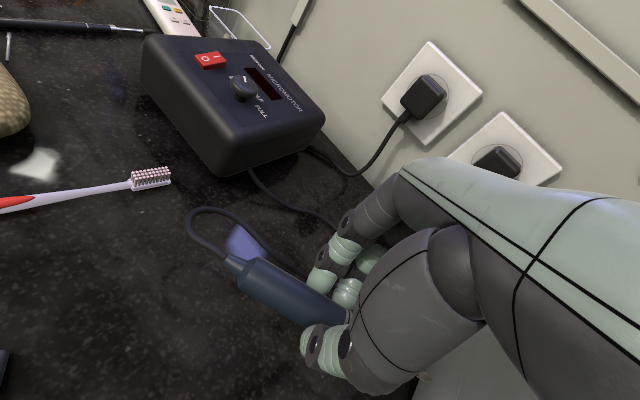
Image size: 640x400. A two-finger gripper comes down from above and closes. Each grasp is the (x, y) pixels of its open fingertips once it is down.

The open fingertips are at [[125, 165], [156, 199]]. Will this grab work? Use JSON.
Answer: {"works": true}

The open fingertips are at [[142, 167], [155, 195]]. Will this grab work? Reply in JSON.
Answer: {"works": true}

